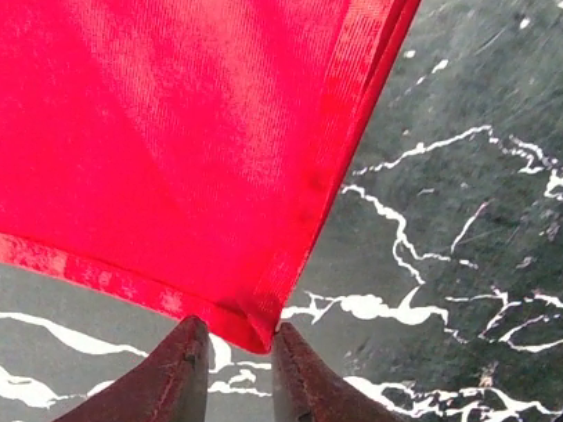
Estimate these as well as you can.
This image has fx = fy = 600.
Seen from the camera, the point at <252, 193> lies at a depth of 6 in.
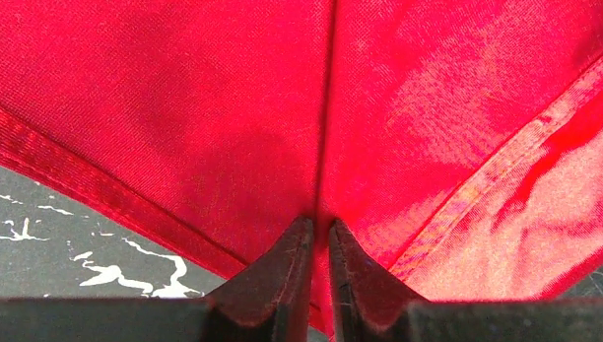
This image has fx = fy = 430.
Seen from the camera, the point at <220, 2> lies at a depth of 4 in.
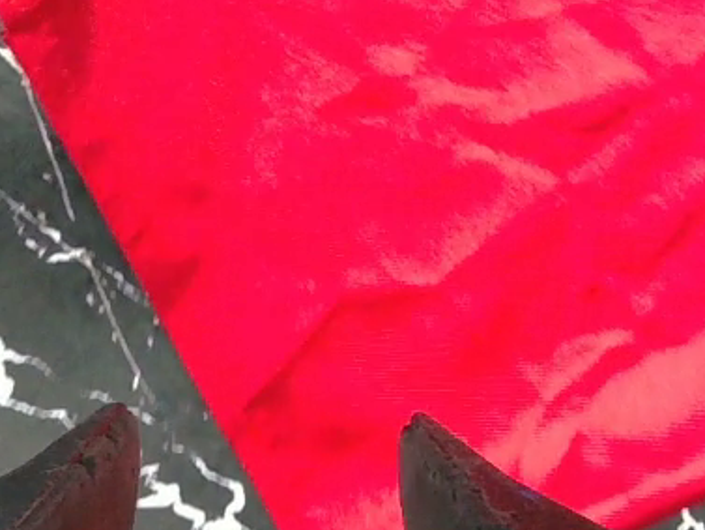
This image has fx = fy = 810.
Seen from the camera, the point at <610, 150> lies at a depth of 9 in.
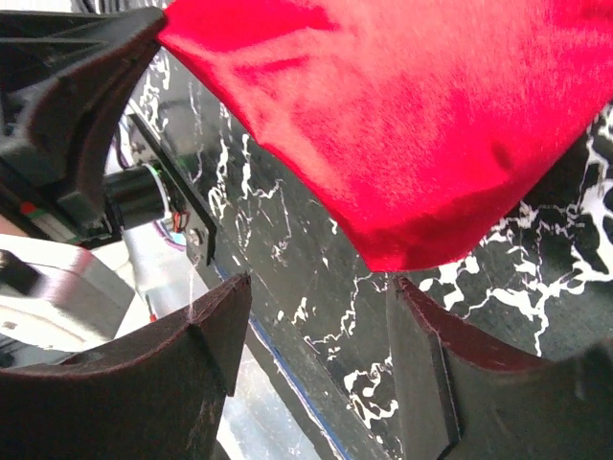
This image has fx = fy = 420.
Seen from the camera, the point at <356, 359> lies at a depth of 11 in.
